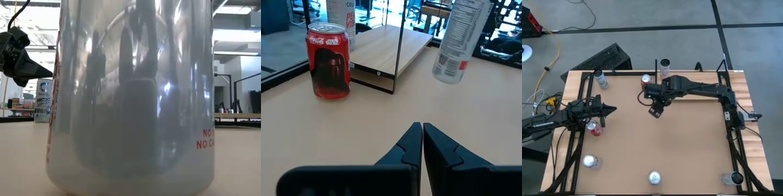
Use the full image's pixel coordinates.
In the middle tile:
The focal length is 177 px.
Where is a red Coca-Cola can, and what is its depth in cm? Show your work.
Pixel: (329, 61)
Edge pixels: (327, 22), (329, 99)
Size in the image = √((329 - 327)² + (99 - 22)²) = 77 px
True size ≈ 12.7 cm
Depth = focal length · true size / size in the image = 177 · 12.7 / 77 = 29.2 cm
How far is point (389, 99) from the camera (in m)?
0.360
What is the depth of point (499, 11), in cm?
54.9
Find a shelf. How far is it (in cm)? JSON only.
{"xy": [387, 48], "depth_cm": 47.3}
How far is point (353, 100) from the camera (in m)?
0.334
